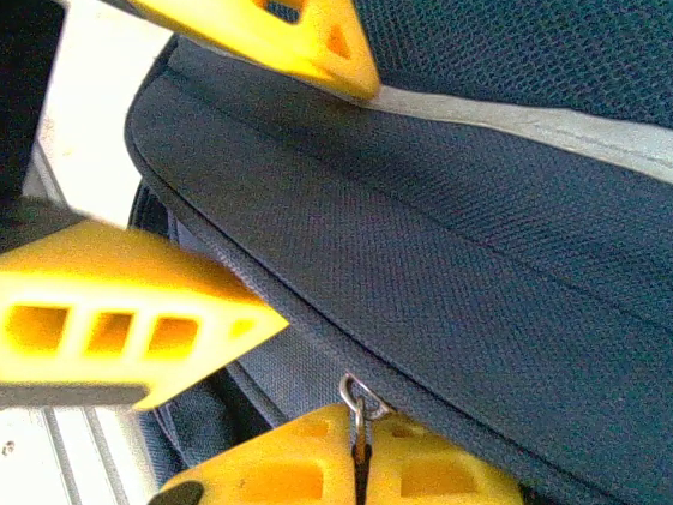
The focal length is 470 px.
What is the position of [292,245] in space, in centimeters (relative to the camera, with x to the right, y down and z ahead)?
(-0.9, -0.1, 9.9)

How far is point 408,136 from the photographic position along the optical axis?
10.6 centimetres

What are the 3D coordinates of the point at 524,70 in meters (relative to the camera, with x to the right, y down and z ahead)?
(0.039, -0.038, 0.096)

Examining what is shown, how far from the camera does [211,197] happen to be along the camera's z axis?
117 millimetres

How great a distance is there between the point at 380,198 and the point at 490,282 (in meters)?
0.033

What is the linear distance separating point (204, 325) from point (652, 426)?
0.078 metres

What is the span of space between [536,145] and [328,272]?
0.155 feet

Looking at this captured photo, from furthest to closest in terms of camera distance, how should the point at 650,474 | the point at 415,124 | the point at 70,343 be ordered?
the point at 415,124 → the point at 70,343 → the point at 650,474

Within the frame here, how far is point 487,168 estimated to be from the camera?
0.093 meters

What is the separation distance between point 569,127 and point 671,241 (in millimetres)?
28

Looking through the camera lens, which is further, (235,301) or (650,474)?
(235,301)

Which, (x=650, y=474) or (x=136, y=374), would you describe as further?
(x=136, y=374)

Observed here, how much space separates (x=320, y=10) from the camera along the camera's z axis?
90mm

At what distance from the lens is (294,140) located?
126mm

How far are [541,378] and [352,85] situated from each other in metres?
0.069

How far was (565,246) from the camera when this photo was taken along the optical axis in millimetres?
81

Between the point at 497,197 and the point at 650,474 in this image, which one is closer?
the point at 650,474

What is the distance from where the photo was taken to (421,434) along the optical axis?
7.6cm

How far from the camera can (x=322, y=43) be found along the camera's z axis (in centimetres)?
9.1

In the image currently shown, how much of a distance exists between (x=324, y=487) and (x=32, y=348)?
0.187ft

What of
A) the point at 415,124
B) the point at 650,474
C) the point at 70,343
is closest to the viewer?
the point at 650,474

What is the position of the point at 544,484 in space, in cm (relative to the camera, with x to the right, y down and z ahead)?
(2.7, 3.0, 5.9)

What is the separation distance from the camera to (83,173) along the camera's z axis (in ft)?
1.146
